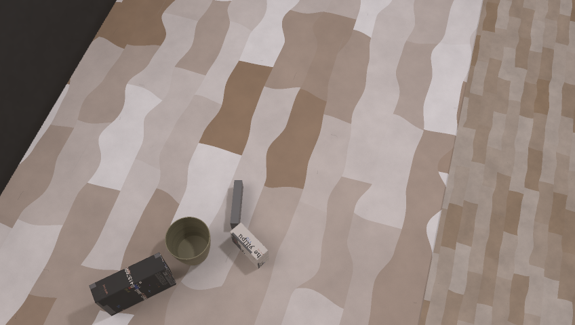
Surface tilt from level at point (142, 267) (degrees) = 0
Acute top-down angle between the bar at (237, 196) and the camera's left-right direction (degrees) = 87
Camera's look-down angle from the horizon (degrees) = 62
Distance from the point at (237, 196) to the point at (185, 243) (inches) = 3.7
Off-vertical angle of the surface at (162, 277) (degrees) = 0
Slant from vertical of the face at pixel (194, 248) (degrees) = 90
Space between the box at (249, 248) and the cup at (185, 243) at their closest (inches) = 1.0
